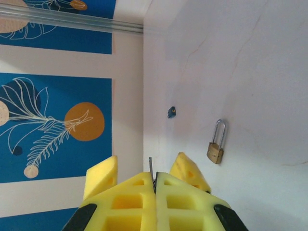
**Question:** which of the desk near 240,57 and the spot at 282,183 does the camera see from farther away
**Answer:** the desk near 240,57

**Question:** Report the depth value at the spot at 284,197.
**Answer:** 8.2 inches

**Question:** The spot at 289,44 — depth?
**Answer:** 8.0 inches

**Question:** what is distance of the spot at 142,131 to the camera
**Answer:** 33.4 inches

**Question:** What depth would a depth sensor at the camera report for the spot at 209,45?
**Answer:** 13.7 inches

